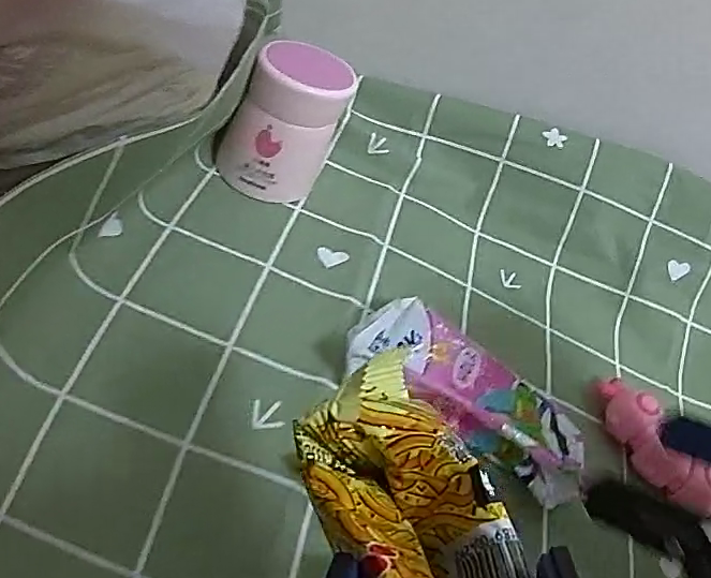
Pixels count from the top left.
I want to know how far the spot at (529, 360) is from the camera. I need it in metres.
0.32 m
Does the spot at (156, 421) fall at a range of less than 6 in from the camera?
No
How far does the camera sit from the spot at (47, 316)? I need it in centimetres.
22 cm
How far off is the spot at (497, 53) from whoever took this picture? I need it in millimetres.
364 mm
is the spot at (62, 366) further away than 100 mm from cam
Yes
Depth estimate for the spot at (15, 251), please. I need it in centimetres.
18 cm
